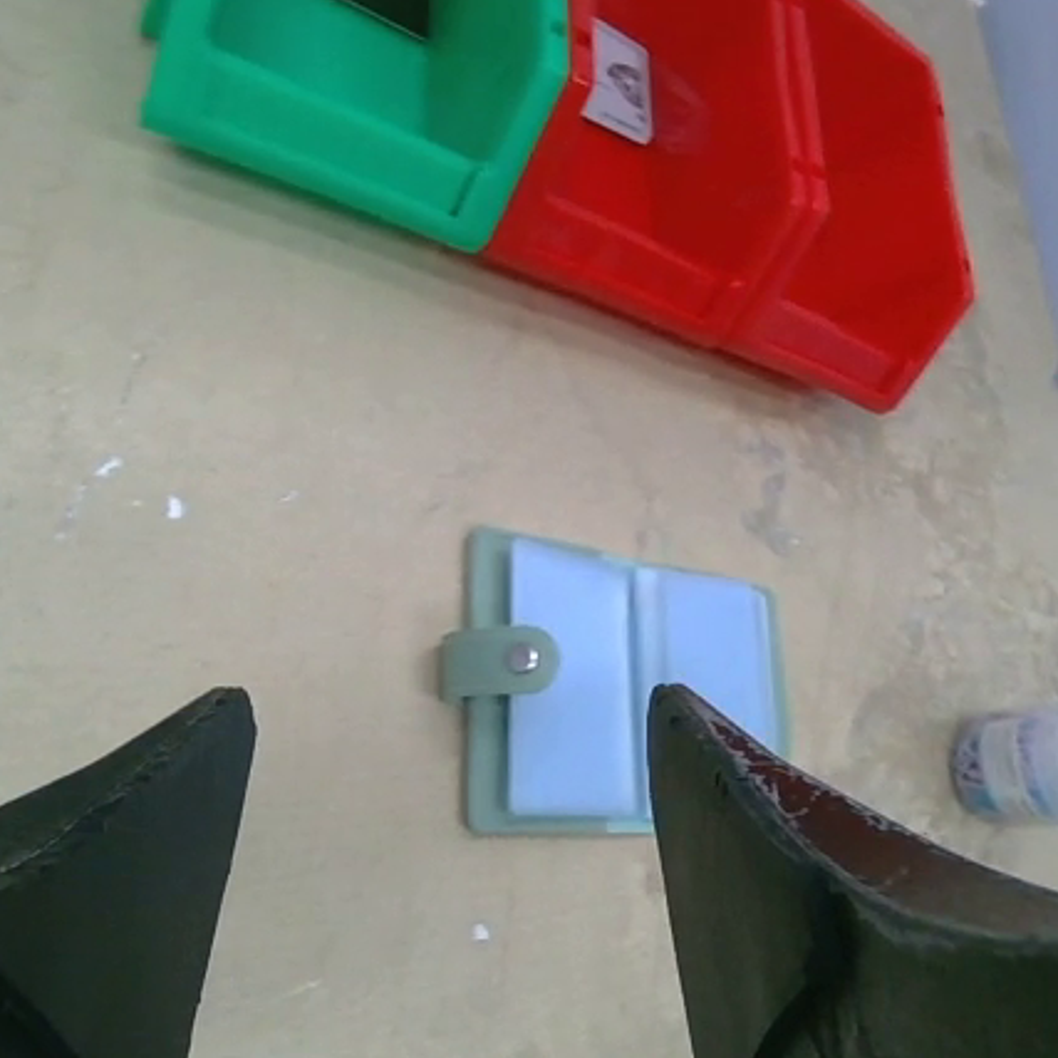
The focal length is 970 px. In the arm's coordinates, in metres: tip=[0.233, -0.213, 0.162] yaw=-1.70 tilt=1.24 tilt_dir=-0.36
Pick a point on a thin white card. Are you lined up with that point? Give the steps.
Thin white card: pixel (618, 105)
Spot straight below the gripper: (163, 787)
Gap right in the picture ≈ 0.166 m
Gap up in the picture ≈ 0.313 m
Picture right, in the arm's axes = (cos(yaw), sin(yaw)) = (cos(-1.70), sin(-1.70)) = (-0.129, -0.992)
Picture up, in the arm's axes = (-sin(yaw), cos(yaw)) = (0.992, -0.129)
Move = gap right × picture right + gap up × picture up = 0.166 × (-0.129, -0.992) + 0.313 × (0.992, -0.129) = (0.289, -0.205) m
Goal = tip + move = (0.233, -0.213) + (0.289, -0.205) = (0.522, -0.418) m
Distance to move = √(0.289² + (-0.205)²) = 0.354 m
Lined up (within 0.02 m)? 0.354 ≥ 0.02, so no
